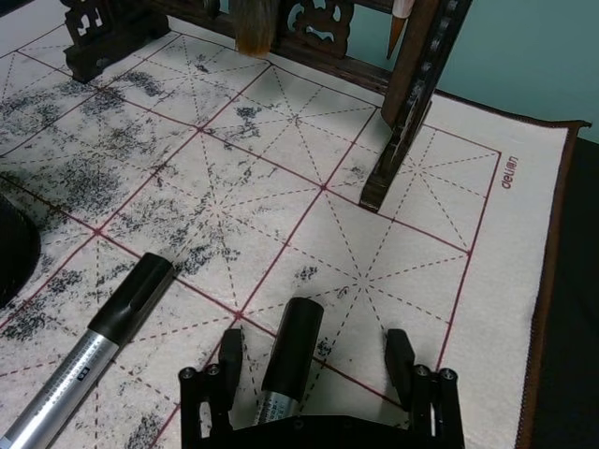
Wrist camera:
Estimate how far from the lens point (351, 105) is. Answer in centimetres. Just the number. 29.4
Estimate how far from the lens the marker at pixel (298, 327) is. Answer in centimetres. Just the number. 17.3
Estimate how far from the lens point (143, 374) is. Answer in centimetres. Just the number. 17.4
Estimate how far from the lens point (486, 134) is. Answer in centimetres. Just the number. 28.3
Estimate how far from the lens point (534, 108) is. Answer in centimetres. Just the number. 29.8
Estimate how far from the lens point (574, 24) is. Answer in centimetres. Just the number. 25.1
